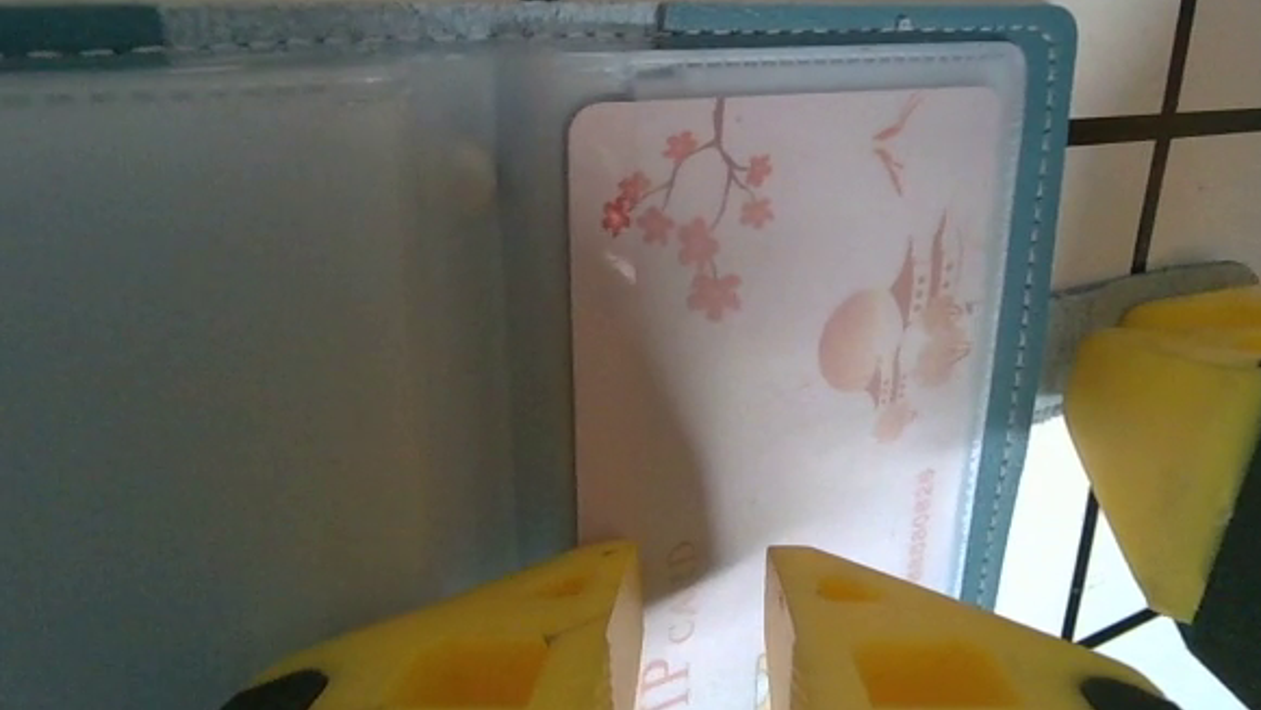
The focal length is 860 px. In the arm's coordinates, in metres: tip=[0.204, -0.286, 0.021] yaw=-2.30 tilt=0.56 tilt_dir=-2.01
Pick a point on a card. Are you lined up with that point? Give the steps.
Card: at (804, 333)
Spot straight below the gripper: (668, 548)
Error right in the image ~ 0.018 m
Error up in the image ~ 0.023 m
Image right, in the arm's axes = (cos(yaw), sin(yaw)) = (cos(-2.30), sin(-2.30)) = (-0.666, -0.746)
Image up, in the arm's axes = (-sin(yaw), cos(yaw)) = (0.746, -0.666)
Move = error right * image right + error up * image up = 0.018 * (-0.666, -0.746) + 0.023 * (0.746, -0.666) = (0.005, -0.029) m
Goal = tip + move = (0.204, -0.286) + (0.005, -0.029) = (0.209, -0.315) m
Distance to move = sqrt(0.005**2 + (-0.029)**2) = 0.029 m
Lined up (within 0.02 m)? 0.029 >= 0.02, so no
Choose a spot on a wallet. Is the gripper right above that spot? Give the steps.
Wallet: at (1049, 181)
Spot straight below the gripper: (668, 548)
Error right in the image ~ 0.058 m
Error up in the image ~ 0.037 m
Image right, in the arm's axes = (cos(yaw), sin(yaw)) = (cos(-2.30), sin(-2.30)) = (-0.666, -0.746)
Image up, in the arm's axes = (-sin(yaw), cos(yaw)) = (0.746, -0.666)
Move = error right * image right + error up * image up = 0.058 * (-0.666, -0.746) + 0.037 * (0.746, -0.666) = (-0.011, -0.068) m
Goal = tip + move = (0.204, -0.286) + (-0.011, -0.068) = (0.193, -0.354) m
Distance to move = sqrt((-0.011)**2 + (-0.068)**2) = 0.069 m
Lined up (within 0.02 m)? 0.069 >= 0.02, so no
